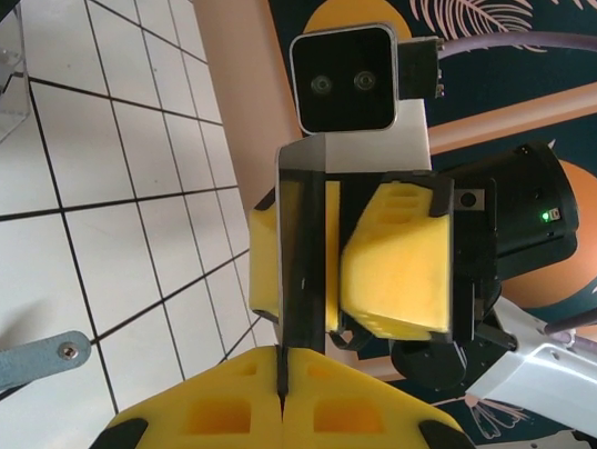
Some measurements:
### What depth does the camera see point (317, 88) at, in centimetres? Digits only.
18.1

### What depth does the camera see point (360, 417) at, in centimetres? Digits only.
7.3

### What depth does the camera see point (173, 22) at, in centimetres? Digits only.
58.4

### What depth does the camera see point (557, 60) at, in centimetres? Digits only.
64.6

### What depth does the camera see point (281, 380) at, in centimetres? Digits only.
7.6

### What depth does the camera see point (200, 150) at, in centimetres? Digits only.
58.0

